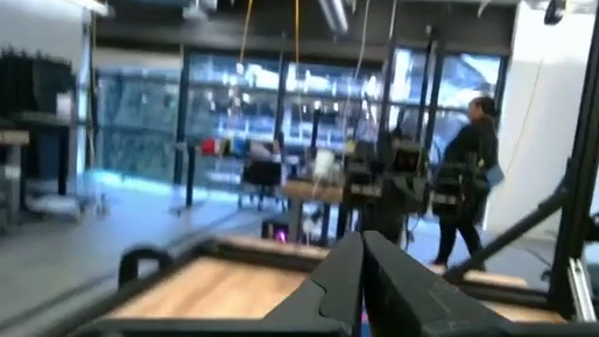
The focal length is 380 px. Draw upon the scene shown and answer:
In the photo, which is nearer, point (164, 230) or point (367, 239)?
point (367, 239)

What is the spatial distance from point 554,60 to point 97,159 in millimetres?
5306

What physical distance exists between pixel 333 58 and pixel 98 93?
2917mm

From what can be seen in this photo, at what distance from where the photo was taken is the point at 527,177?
12.093 ft

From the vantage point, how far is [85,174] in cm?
476.9

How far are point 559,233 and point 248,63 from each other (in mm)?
4126

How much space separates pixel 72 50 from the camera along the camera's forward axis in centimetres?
450.0

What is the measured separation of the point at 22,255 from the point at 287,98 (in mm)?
2760

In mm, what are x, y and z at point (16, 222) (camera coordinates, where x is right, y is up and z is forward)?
(-2421, -466, 3419)

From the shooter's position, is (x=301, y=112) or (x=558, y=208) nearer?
(x=558, y=208)

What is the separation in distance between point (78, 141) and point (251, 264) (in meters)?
4.361

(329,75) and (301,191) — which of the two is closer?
(301,191)

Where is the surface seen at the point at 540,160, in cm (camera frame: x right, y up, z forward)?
(246.3, 8.7, 365.2)

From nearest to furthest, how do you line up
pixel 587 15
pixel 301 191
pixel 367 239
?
pixel 367 239
pixel 301 191
pixel 587 15

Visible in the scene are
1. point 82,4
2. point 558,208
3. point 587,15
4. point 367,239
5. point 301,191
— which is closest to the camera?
point 367,239

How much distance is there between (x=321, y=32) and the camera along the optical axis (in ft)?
13.765

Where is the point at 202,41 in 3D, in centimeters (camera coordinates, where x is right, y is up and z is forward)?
(-111.0, 146.4, 451.9)

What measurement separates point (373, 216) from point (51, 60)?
467.4cm

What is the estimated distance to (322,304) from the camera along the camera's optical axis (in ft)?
0.208

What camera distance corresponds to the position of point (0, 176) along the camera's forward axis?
3139 mm

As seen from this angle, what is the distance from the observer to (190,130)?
4.597 meters

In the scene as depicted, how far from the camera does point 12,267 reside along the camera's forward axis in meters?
2.631

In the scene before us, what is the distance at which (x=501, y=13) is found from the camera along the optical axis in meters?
3.793
